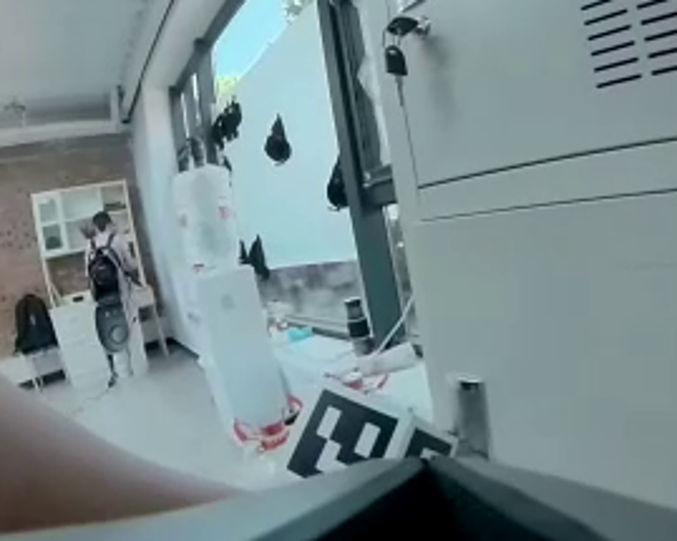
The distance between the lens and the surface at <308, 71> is 1.76 m.
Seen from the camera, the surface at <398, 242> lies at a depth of 1.53 m.
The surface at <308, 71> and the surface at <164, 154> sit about 2.42 m from each other.
